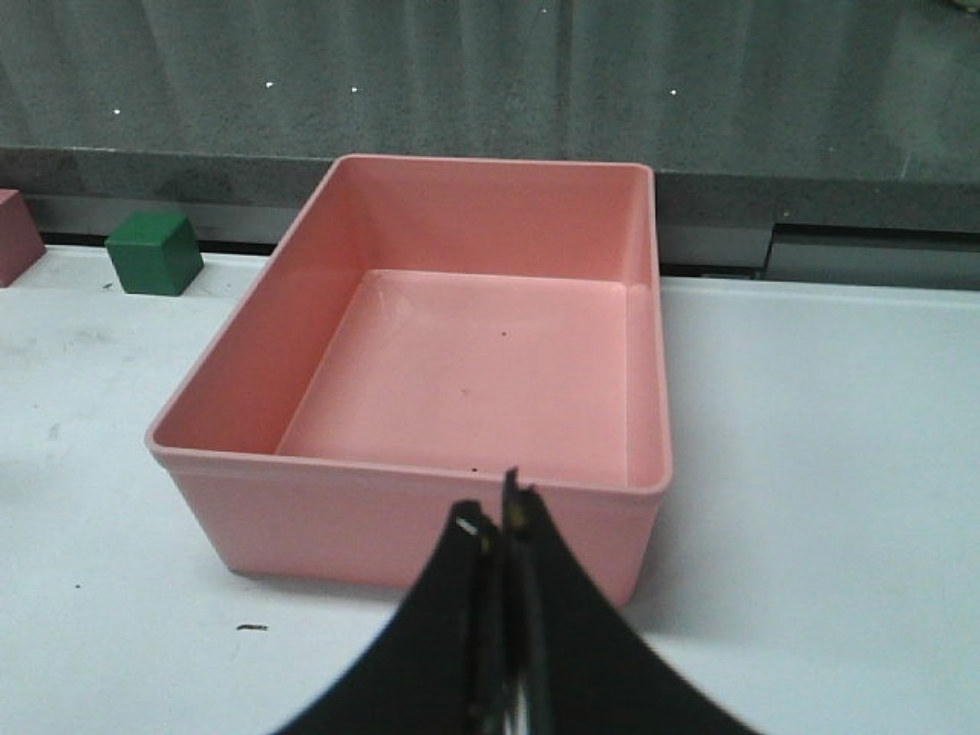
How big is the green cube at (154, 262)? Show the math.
Physical size ~ 6.5 cm
Opposite edges: (154, 213), (154, 293)
Size in the image = 293 - 213 = 80 px
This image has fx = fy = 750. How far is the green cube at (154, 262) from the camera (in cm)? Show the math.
Depth = focal length * physical size / size in the image = 750 * 6.5 / 80 = 60.9 cm
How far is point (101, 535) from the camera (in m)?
0.44
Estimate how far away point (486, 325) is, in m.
0.57
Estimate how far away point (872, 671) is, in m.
0.36
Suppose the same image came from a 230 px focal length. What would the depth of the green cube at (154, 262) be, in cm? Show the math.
Depth = focal length * physical size / size in the image = 230 * 6.5 / 80 = 18.7 cm
